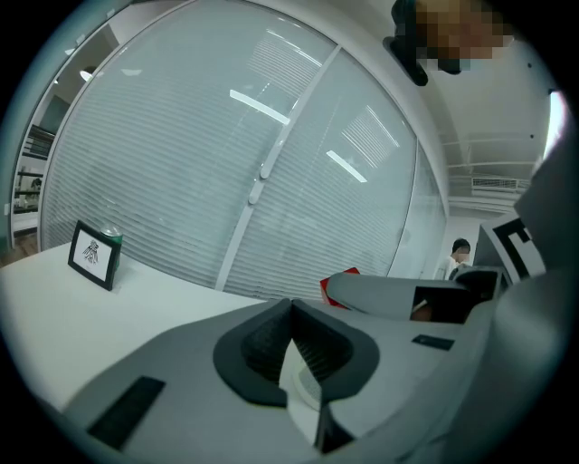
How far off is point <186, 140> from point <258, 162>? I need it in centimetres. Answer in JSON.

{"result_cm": 24.7}

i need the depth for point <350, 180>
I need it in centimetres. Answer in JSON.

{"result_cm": 58.3}

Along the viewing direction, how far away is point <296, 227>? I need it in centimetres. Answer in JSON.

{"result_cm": 51.2}

